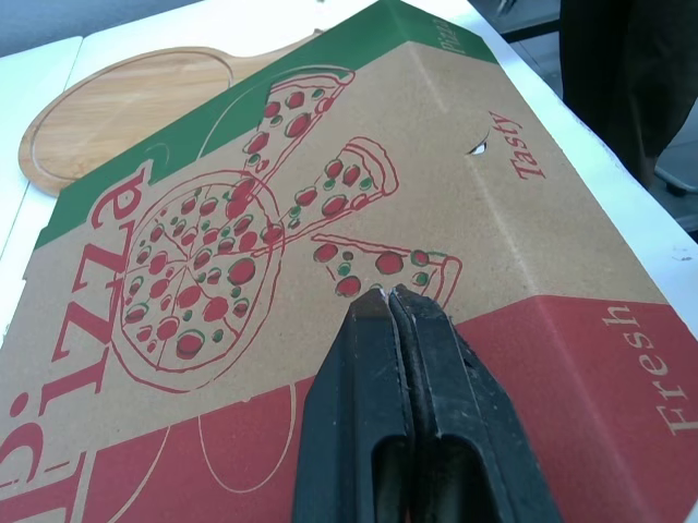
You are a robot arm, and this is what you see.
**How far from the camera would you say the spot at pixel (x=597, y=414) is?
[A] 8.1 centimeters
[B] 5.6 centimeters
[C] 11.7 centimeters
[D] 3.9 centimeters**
A

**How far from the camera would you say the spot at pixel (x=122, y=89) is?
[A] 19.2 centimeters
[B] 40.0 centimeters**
B

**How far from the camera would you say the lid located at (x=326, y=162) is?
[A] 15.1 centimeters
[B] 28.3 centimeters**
A

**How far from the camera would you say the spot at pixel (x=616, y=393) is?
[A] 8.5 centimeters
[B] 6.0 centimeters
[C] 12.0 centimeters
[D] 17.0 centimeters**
A

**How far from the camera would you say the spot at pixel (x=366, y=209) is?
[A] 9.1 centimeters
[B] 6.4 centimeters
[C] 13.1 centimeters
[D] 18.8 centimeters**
C

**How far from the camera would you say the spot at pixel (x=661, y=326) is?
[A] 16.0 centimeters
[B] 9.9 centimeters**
B

